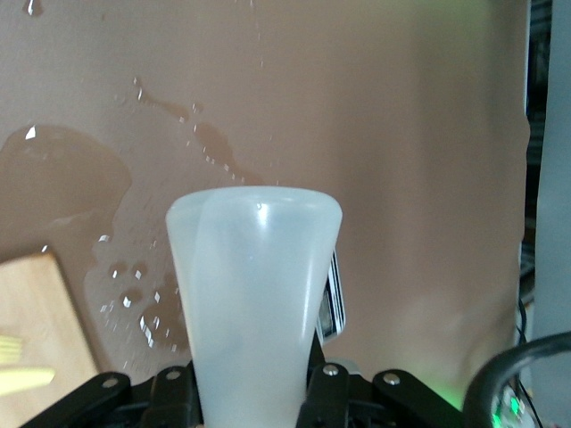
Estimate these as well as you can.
The camera is separated from pixel (293, 103) by 41.5 centimeters.
As the crow flies, pixel (171, 71) to pixel (247, 292) is 29.6 centimeters.
The estimated distance from pixel (79, 305) to pixel (279, 231) is 30.3 centimeters.
The range from the camera to pixel (287, 280) is 11.9 centimeters.
The distance from the camera to pixel (127, 237) is 34.5 centimeters.
The Euclidean distance from pixel (287, 280) to pixel (293, 103) measures 33.5 centimeters.
In this photo, of pixel (79, 305) and pixel (247, 292), the more distant one is pixel (79, 305).
